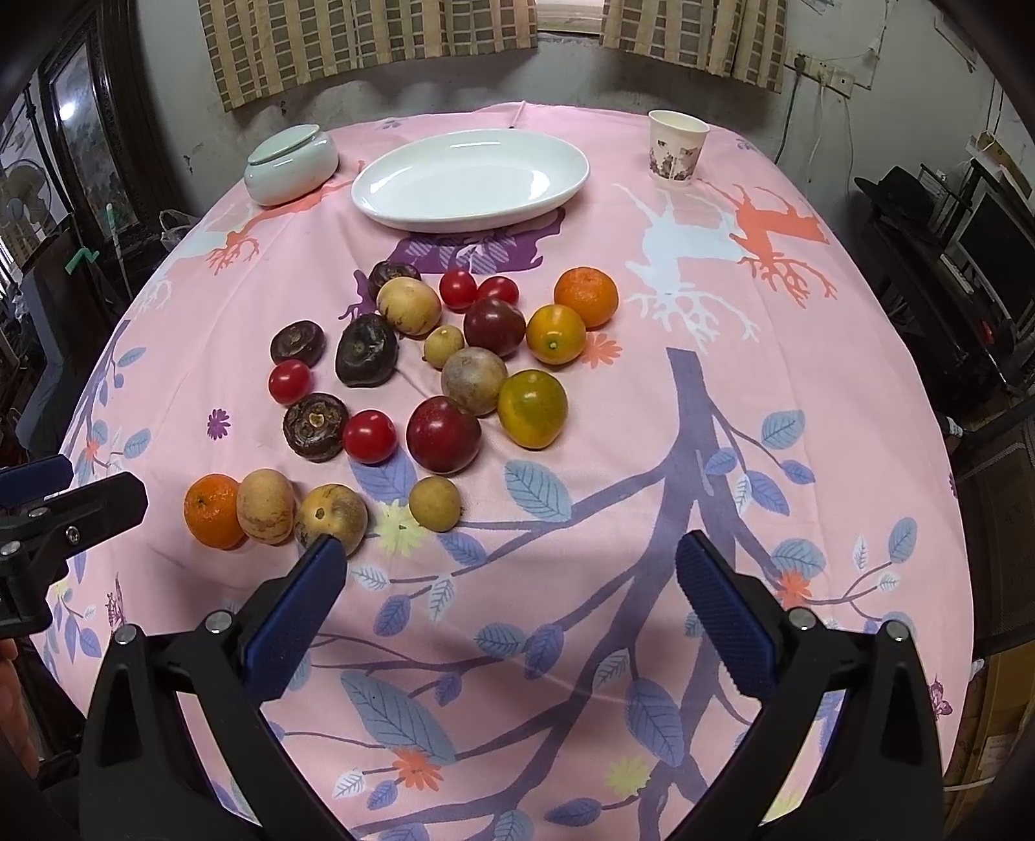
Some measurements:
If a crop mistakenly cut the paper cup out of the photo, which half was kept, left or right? left
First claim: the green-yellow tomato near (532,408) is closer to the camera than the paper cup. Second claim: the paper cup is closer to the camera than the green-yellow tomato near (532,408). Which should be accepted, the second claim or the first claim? the first claim
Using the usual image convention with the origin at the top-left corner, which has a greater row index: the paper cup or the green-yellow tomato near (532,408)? the green-yellow tomato
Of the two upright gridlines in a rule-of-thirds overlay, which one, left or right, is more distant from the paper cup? left
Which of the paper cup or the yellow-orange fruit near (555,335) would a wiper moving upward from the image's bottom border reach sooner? the yellow-orange fruit
